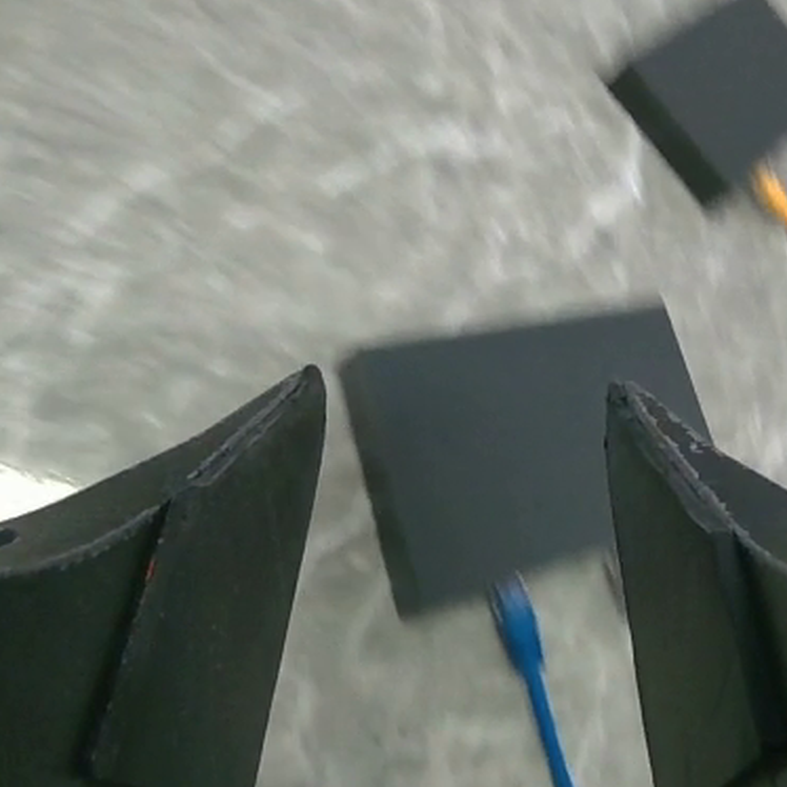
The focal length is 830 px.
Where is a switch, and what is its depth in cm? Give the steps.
Position in the image: (520, 451)
Opposite edges: (503, 326), (561, 561)
Size in pixels = √((561 − 503)² + (561 − 326)²) = 242 px
Physical size ≈ 9.6 cm
Depth = focal length × physical size ÷ size in pixels = 830 × 9.6 ÷ 242 = 32.9 cm
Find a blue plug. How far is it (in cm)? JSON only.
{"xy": [518, 619], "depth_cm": 31.1}
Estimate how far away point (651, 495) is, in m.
0.107
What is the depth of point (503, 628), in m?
0.313
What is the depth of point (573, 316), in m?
0.362
